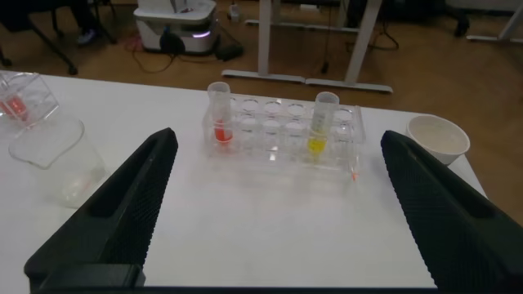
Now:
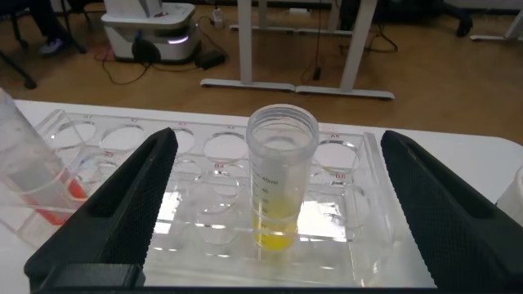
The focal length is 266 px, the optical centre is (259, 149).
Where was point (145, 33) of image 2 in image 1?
[173, 27]
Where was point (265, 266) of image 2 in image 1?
[310, 166]
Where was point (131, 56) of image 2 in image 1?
[159, 48]
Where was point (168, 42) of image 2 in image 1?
[193, 35]
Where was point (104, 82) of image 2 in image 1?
[136, 71]
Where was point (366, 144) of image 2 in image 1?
[357, 111]
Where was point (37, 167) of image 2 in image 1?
[225, 115]
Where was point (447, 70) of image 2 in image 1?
[442, 68]
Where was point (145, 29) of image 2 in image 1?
[172, 24]
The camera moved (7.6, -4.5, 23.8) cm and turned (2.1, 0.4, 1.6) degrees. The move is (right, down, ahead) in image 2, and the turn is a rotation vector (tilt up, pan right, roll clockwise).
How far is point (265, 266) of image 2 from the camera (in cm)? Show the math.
Same point in image 1: (310, 166)
Lens distortion: small
With the camera's turn undone = (310, 166) rotated by (-2.1, -0.4, -1.6) degrees = (309, 174)
Disparity in y = 174 - 266 = -92 px
Pixels from centre = 174 - 149 = 25 px
Depth = (focal length · move down - pixels from centre · move ahead) / disparity = (266 · (-4.5) - 25 · 23.8) / (-92) = (-1197 - 595) / (-92) = -1792 / (-92) = 19.5 cm
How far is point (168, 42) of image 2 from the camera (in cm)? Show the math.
Same point in image 1: (193, 35)
Lens distortion: small
With the camera's turn undone = (193, 35) rotated by (-2.1, -0.4, -1.6) degrees = (189, 48)
Disparity in x = 189 - 168 = 21 px
Pixels from centre = 189 - 259 = -70 px
Depth = (focal length · move right - pixels from centre · move ahead) / disparity = (266 · 7.6 - (-70) · 23.8) / 21 = (2021.6 - (-1666)) / 21 = 3687.6 / 21 = 175.6 cm
